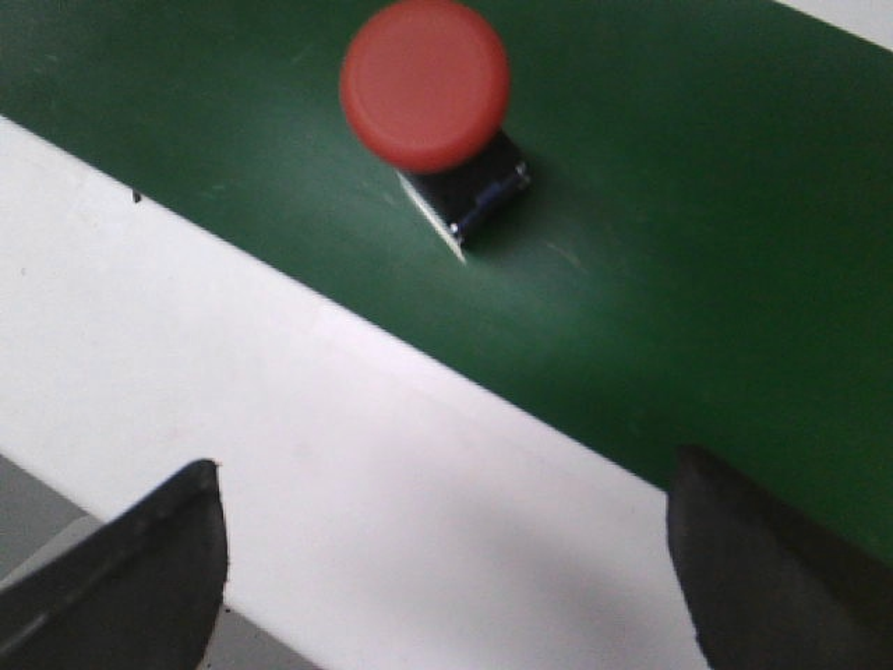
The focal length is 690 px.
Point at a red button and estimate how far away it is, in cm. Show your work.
Location: (426, 66)
Opposite edges: (341, 86), (508, 86)
Apparent size = 508 - 341 = 167 px
Actual size: about 3.7 cm
Depth = focal length * actual size / apparent size = 690 * 3.7 / 167 = 15.3 cm
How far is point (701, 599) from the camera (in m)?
0.105
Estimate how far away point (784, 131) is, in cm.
21.4
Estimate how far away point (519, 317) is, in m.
0.219
